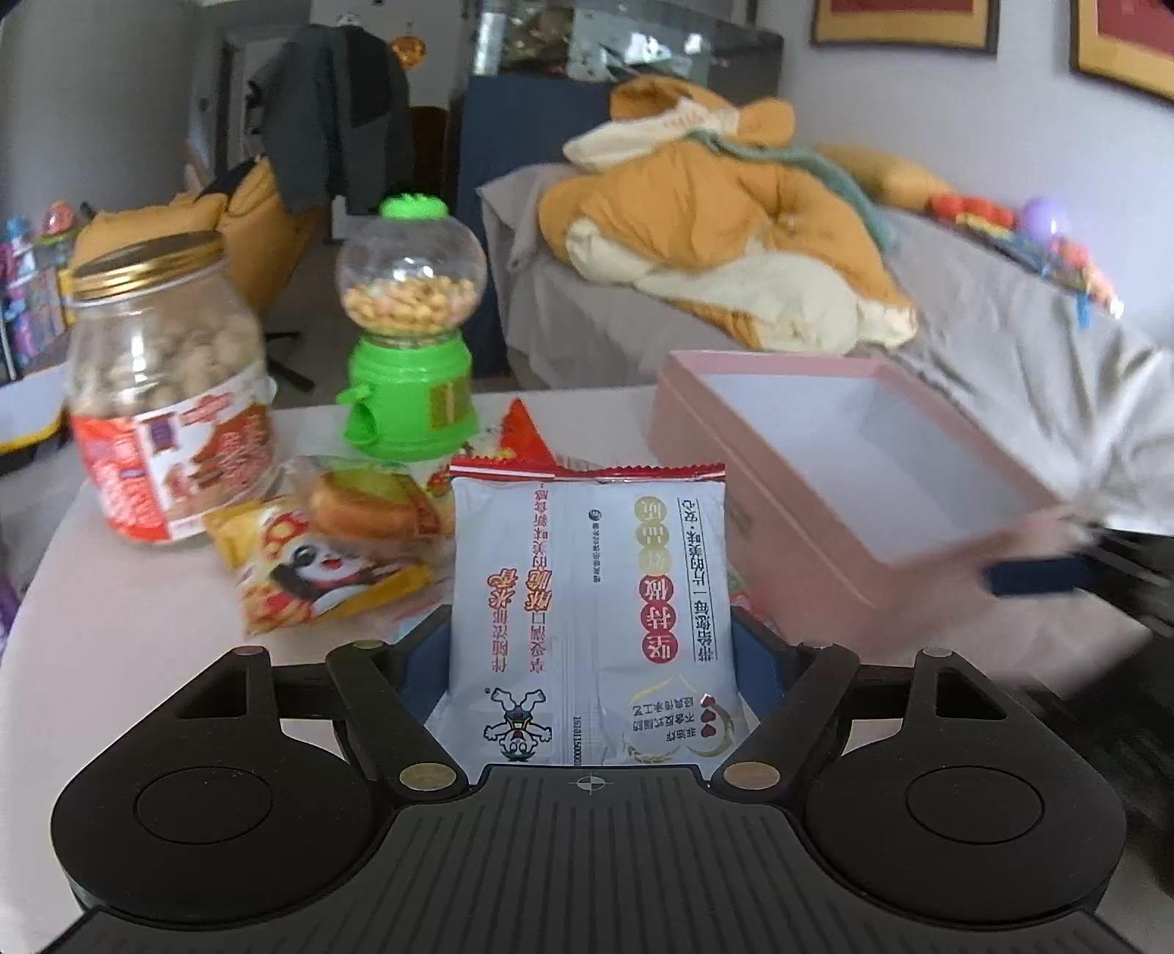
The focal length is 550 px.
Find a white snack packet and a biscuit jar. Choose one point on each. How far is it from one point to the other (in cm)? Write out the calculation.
White snack packet: at (591, 617), depth ≈ 12.9 cm
Biscuit jar: at (166, 397), depth ≈ 18.5 cm
Difference in the image plane ≈ 19.7 cm
Depth difference = 18.5 - 12.9 = 5.6 cm
Total distance = √(difference in the image plane² + depth difference²) = √(19.7² + 5.6²) = 20.5 cm
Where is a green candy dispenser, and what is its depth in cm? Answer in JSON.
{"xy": [408, 338], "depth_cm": 28.2}
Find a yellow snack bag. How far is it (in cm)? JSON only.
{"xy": [316, 573], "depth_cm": 19.2}
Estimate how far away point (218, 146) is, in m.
3.125
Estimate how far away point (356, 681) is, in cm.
8.2
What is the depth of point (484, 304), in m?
1.474
